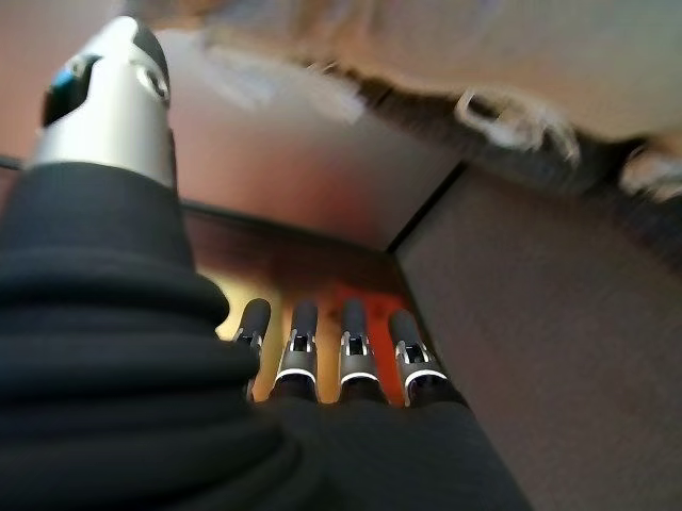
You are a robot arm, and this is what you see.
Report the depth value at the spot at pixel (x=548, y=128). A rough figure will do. 26 cm
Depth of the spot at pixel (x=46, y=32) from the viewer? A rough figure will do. 66 cm
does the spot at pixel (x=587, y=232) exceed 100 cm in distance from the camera no
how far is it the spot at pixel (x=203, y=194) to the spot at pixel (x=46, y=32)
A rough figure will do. 44 cm
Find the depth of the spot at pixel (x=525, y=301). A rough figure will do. 75 cm
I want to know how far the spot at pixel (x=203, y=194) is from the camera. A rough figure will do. 92 cm
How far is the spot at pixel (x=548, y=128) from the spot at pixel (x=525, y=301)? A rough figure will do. 61 cm
